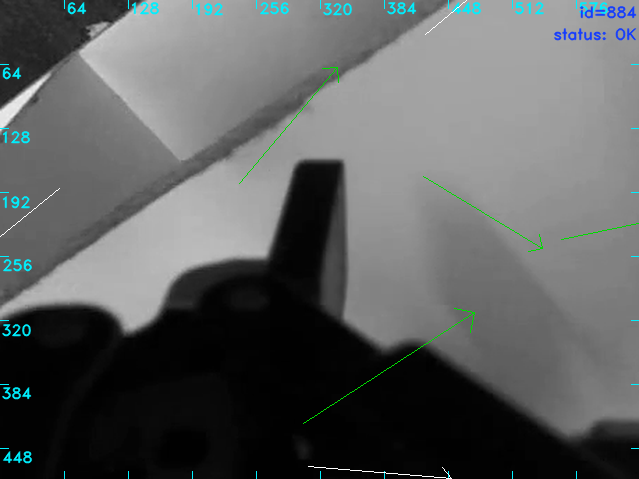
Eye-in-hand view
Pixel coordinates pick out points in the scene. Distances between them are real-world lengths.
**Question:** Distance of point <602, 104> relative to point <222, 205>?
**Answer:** approx. 75 mm

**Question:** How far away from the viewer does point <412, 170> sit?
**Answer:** approx. 192 mm

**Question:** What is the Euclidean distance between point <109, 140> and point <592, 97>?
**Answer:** approx. 376 mm

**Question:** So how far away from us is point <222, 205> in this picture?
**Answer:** approx. 202 mm

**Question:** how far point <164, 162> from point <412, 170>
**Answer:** approx. 370 mm

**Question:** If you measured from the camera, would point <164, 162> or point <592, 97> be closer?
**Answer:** point <592, 97>

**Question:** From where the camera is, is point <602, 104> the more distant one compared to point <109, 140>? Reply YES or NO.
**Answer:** NO

